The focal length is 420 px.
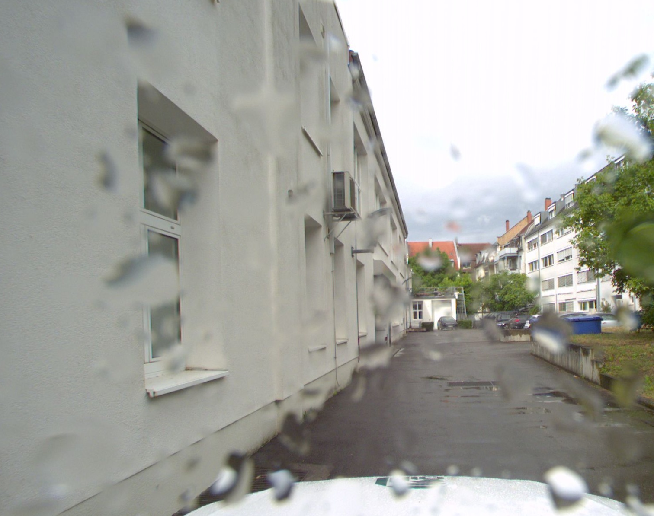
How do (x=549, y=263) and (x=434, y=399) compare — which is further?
(x=549, y=263)

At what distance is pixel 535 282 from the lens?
55263mm

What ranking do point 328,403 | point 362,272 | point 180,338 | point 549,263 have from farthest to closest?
point 549,263
point 362,272
point 328,403
point 180,338

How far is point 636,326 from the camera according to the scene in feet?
40.6

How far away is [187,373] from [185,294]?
73 centimetres

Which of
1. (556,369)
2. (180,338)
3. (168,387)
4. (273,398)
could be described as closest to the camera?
(168,387)

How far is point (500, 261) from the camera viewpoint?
6957 centimetres

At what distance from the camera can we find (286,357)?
571 centimetres

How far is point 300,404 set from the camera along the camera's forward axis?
619 centimetres

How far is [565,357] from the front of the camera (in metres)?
10.2

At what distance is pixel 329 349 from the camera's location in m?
8.41

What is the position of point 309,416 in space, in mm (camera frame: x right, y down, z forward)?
(-291, 2545, 6723)

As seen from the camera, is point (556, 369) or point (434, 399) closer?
point (434, 399)

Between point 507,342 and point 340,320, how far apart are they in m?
14.1

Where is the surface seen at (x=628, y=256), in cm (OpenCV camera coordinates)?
(742, -12, 935)

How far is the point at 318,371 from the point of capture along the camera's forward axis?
7530 mm

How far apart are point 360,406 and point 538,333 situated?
32.8 ft

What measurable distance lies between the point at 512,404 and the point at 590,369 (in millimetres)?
3188

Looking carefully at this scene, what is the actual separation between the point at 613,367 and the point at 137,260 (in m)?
8.89

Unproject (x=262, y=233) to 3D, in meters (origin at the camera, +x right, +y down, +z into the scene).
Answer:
(-0.77, -0.29, 5.58)

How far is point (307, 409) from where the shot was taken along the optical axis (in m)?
6.71

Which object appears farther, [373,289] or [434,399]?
[373,289]

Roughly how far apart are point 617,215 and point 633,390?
5.30 meters
